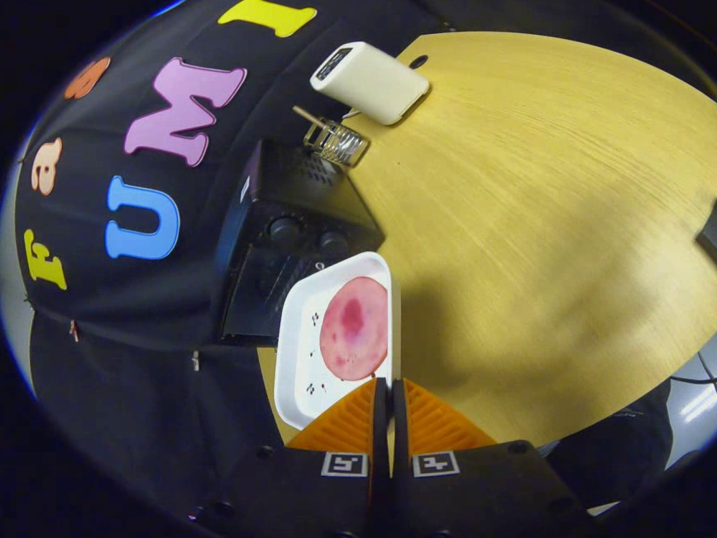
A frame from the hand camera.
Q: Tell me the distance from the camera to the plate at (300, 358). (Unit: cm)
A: 24.7
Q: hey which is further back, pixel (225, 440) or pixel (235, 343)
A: pixel (225, 440)
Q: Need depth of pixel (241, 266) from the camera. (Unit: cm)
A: 32.5
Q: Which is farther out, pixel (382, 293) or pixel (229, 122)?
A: pixel (229, 122)
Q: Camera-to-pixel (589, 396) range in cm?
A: 14.3
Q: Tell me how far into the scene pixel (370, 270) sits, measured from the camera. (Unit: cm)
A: 20.3
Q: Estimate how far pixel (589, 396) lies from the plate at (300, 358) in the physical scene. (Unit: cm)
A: 27.5
